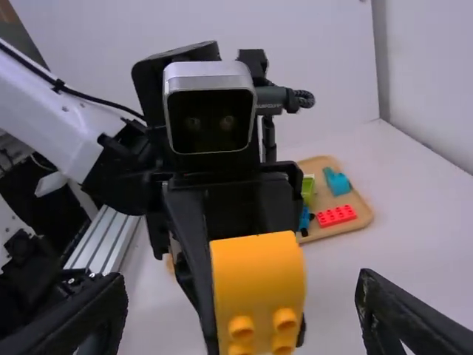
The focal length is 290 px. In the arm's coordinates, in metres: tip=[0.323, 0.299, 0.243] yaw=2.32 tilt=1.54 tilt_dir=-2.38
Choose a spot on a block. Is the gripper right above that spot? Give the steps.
Block: pixel (259, 285)
Going straight down, the gripper lands at: (239, 287)
Error right in the image: about 0.006 m
Error up in the image: about 0.001 m
Image right, in the arm's axes = (cos(yaw), sin(yaw)) = (cos(2.32), sin(2.32)) = (-0.681, 0.732)
Image up, in the arm's axes = (-sin(yaw), cos(yaw)) = (-0.732, -0.681)
Move = error right * image right + error up * image up = 0.006 * (-0.681, 0.732) + 0.001 * (-0.732, -0.681) = (-0.005, 0.004) m
Target = tip + move = (0.323, 0.299) + (-0.005, 0.004) = (0.318, 0.303) m
Distance to move = sqrt((-0.005)^2 + 0.004^2) = 0.006 m
Lined up (within 0.02 m)? 0.006 < 0.02, so yes
